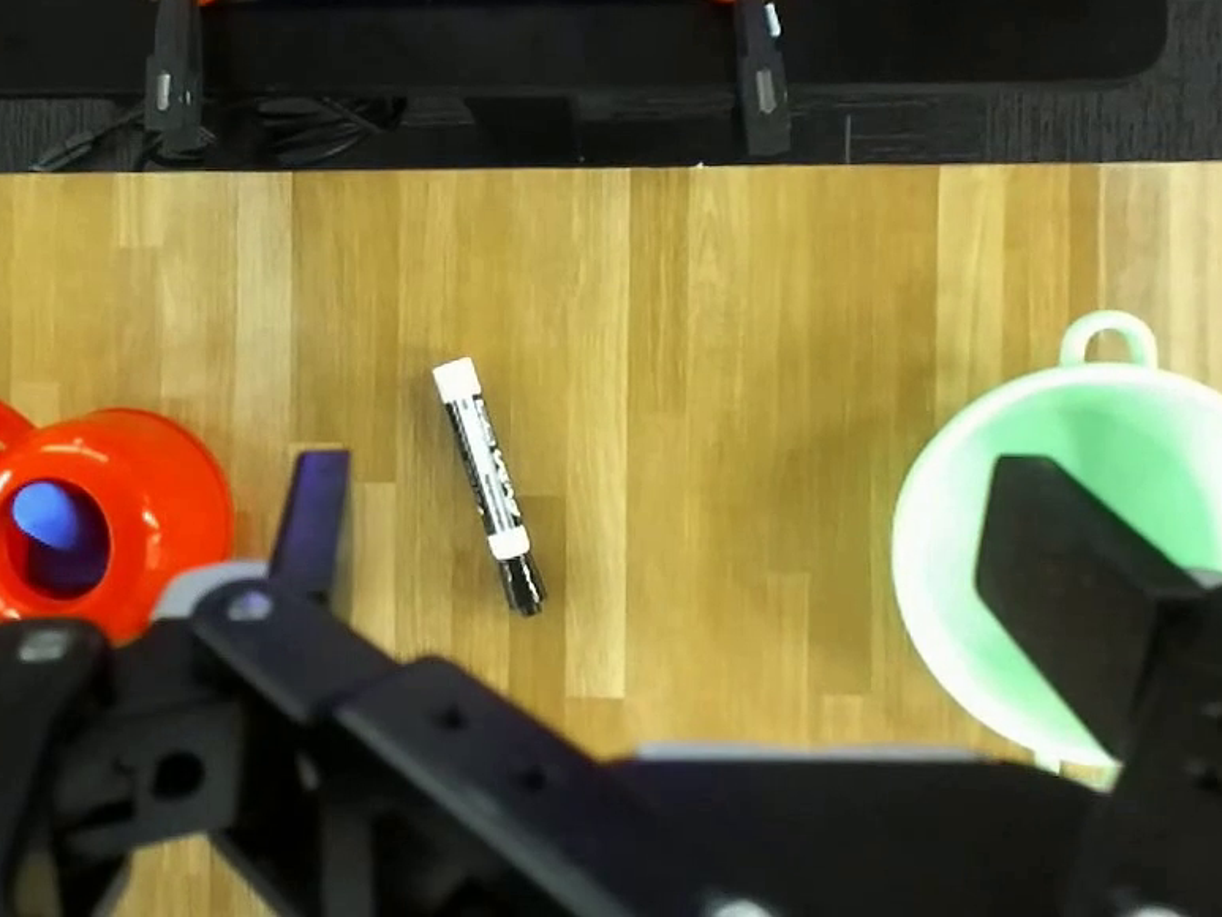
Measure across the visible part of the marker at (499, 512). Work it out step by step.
Actual size ≈ 12.0 cm
Edges: (450, 363), (533, 613)
Size in the image = √((533 − 450)² + (613 − 363)²) = 263 px
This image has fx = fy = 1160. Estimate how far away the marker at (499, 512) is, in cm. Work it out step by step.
Distance from the camera = focal length × actual size ÷ size in the image = 1160 × 12.0 ÷ 263 = 52.9 cm
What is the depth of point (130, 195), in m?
0.57
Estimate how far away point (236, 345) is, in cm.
56.5
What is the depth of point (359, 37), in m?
0.54
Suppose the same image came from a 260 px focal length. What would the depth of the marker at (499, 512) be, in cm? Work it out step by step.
Distance from the camera = focal length × actual size ÷ size in the image = 260 × 12.0 ÷ 263 = 11.9 cm
